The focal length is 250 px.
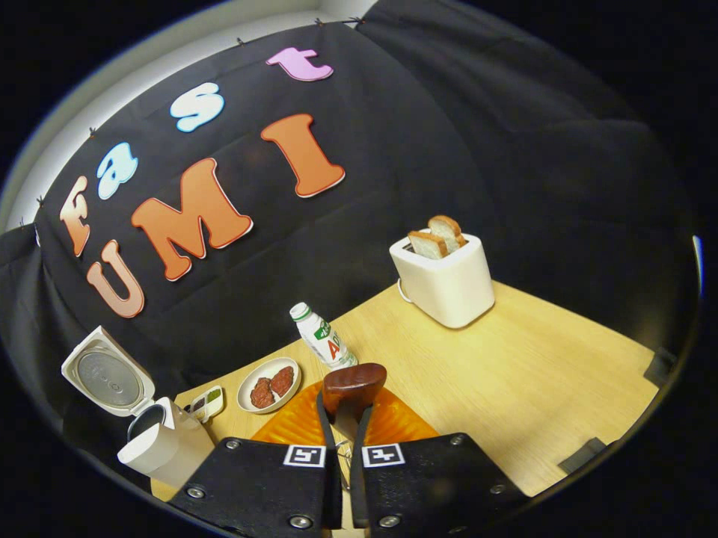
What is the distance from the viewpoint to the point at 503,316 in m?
0.390

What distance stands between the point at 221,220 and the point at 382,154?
1.770 ft

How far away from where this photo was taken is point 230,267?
2.147ft

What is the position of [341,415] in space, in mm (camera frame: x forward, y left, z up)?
(100, 7, -84)

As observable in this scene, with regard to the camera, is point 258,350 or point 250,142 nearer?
point 250,142

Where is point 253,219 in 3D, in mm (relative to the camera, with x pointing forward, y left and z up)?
(633, 303, 165)

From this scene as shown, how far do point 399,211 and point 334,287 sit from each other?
341mm

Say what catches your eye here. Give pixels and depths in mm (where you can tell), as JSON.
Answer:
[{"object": "wooden spoon", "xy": [352, 385], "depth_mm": 99}, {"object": "white toaster", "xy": [447, 284], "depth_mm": 381}, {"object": "drink bottle", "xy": [325, 338], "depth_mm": 421}, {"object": "cooker", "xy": [159, 444]}, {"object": "wooden table", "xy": [533, 373]}, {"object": "small dish", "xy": [206, 402], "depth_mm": 514}]

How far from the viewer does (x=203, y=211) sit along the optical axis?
0.584m

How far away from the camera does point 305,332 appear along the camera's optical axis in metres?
0.413

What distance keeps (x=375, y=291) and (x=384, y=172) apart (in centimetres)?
43.6

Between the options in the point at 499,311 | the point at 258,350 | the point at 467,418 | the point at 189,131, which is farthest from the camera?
the point at 258,350

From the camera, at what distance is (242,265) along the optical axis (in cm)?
66.2

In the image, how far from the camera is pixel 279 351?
25.96 inches

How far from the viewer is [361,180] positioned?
675 millimetres

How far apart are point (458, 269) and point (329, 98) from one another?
2.273ft

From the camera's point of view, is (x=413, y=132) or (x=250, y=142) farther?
(x=413, y=132)

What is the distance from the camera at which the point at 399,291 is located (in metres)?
0.678
